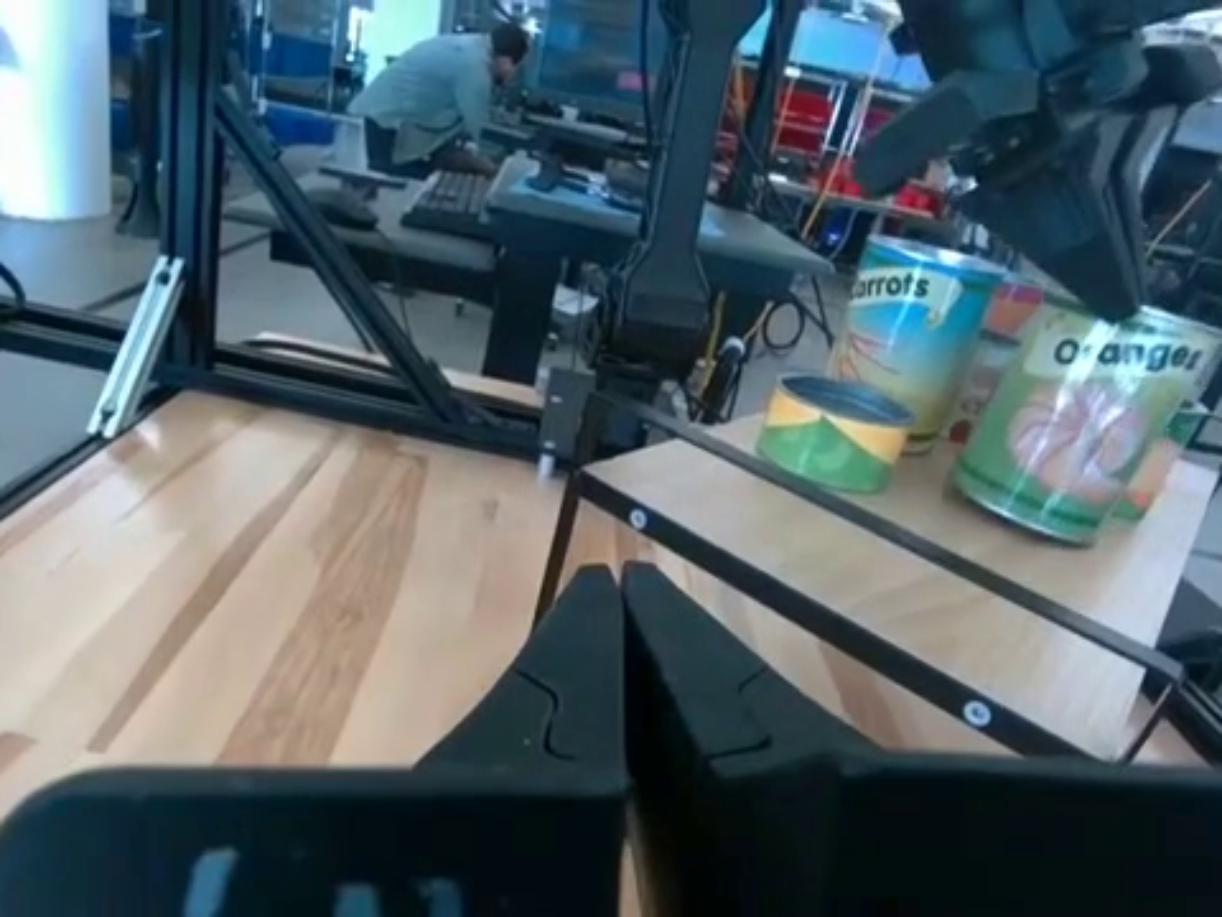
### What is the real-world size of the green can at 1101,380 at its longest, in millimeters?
About 99 mm, I think.

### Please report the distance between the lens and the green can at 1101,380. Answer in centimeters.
34.0 cm or so.

